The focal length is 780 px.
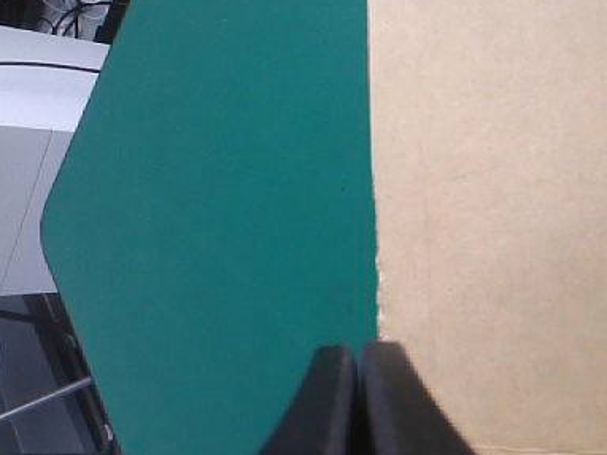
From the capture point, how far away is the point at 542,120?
269 mm

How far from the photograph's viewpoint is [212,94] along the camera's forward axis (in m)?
0.456

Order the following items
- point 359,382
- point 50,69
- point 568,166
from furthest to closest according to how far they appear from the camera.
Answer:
point 50,69 > point 568,166 > point 359,382

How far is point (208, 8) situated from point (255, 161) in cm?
10.3

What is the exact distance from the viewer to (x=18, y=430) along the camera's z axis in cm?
240.2

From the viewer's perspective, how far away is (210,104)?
0.458 m

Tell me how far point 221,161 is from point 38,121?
3.749ft

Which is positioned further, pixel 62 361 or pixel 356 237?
pixel 62 361

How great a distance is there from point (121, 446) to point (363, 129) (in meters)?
0.294

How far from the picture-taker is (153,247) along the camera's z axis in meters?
0.507

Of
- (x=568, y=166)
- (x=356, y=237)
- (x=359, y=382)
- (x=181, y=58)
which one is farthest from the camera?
(x=181, y=58)

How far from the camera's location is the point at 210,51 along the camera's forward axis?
45.8cm

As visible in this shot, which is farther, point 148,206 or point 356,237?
point 148,206

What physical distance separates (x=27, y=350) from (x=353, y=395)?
2690 millimetres

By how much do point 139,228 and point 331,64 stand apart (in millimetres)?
202

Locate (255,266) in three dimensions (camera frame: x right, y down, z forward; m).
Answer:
(-0.026, 0.021, 0.425)

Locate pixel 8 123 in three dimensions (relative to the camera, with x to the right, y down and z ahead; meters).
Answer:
(-0.526, -0.188, 1.443)

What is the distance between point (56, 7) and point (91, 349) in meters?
1.763

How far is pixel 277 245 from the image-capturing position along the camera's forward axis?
1.346 ft

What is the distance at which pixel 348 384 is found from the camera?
102 mm

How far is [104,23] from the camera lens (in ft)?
6.886

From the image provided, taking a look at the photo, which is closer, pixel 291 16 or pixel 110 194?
pixel 291 16

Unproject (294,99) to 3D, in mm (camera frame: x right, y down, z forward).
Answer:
(-4, -65, 399)
